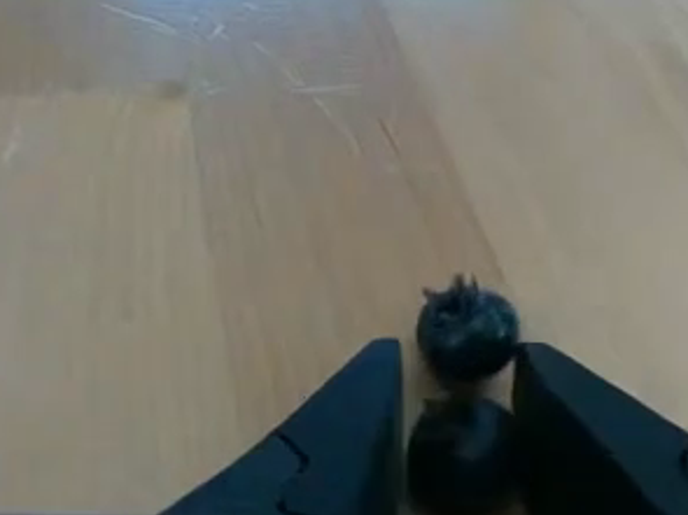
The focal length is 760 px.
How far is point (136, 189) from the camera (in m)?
0.129
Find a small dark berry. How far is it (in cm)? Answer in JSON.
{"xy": [465, 322], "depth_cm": 10.8}
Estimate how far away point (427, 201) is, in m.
0.132
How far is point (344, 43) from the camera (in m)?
0.159
